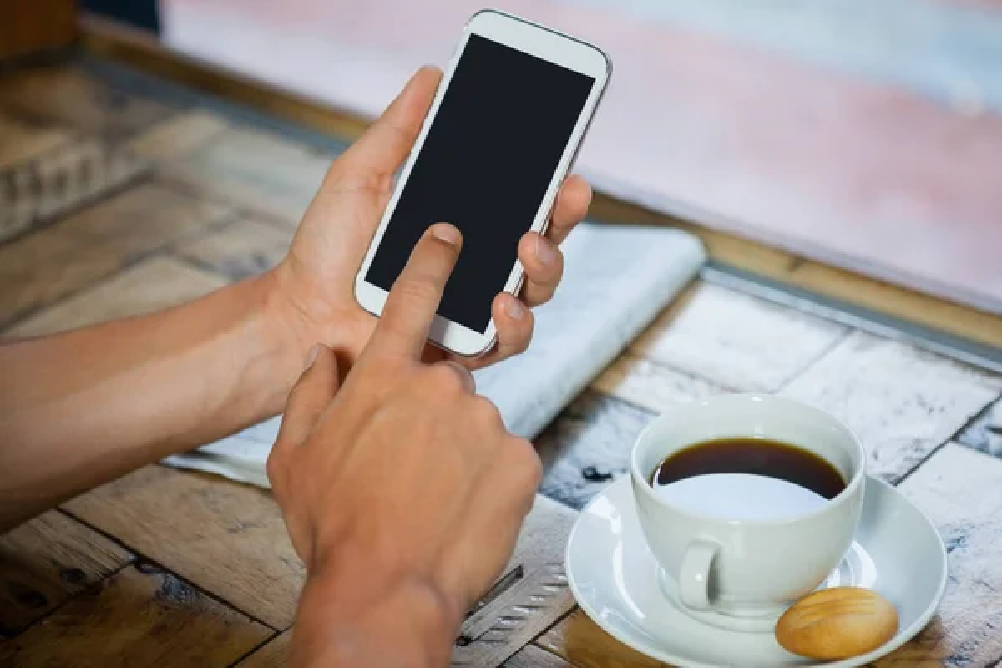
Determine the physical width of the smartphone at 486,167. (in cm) approximately 6.2 cm
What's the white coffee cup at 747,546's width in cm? approximately 8.8 cm
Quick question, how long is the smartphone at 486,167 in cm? approximately 14.0 cm
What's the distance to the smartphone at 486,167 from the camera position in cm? approximately 90.4 cm
